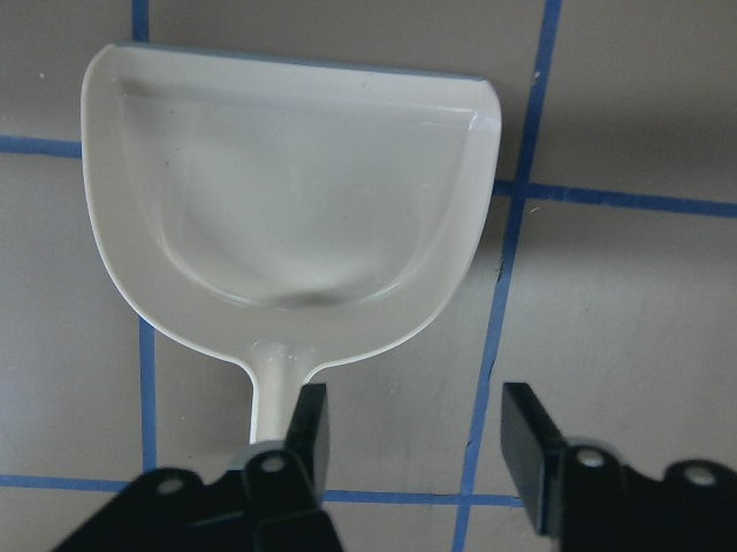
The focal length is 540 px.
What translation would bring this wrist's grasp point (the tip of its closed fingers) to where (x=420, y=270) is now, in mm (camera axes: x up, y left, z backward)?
(41, -17, -202)

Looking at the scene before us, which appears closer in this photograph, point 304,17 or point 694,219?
point 304,17

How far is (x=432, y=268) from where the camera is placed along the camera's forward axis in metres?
0.354

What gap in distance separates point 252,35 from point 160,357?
0.715 ft

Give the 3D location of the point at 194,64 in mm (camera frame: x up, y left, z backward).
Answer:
(122, 107, -312)

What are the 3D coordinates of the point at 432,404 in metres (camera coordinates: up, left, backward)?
(-0.094, -0.039, -0.392)

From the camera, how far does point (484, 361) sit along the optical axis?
1.264 ft

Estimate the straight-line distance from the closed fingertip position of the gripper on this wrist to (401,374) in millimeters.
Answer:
227

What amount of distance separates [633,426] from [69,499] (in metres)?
0.425

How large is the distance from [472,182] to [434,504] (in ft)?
0.825

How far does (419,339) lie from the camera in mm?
377

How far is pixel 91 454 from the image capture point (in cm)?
38.6

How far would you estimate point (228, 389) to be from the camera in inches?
14.91

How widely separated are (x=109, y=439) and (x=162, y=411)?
0.149 ft

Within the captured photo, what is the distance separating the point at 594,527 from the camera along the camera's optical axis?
0.260 ft

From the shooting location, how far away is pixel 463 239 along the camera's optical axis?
325 millimetres

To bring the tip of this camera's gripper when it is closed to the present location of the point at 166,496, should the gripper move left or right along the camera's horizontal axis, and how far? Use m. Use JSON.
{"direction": "left", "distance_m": 0.049}

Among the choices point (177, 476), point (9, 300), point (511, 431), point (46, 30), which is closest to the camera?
point (177, 476)

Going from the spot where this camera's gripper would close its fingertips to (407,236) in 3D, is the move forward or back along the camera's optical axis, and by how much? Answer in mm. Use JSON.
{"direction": "forward", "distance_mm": 194}

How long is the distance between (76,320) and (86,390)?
52 mm

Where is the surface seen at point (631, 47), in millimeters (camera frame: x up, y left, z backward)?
(140, -156, -331)

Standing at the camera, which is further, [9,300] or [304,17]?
[9,300]

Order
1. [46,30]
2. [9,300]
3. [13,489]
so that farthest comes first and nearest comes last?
[13,489], [9,300], [46,30]

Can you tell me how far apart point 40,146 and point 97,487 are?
24.3cm

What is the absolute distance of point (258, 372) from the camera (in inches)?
12.38

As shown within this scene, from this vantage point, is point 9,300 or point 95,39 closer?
point 95,39

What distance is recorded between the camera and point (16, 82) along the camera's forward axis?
315mm
